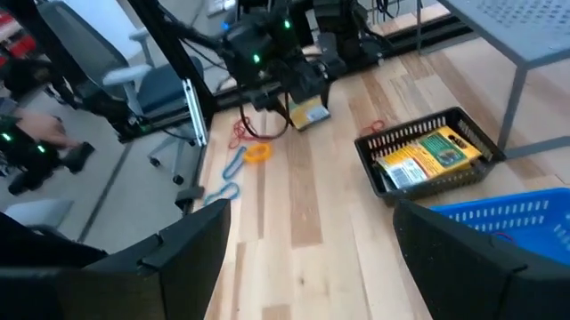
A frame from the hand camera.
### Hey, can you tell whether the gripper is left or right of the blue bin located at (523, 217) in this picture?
Left

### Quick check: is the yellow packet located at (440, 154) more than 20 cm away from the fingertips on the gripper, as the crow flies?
Yes

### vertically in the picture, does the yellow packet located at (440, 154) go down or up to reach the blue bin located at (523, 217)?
Down

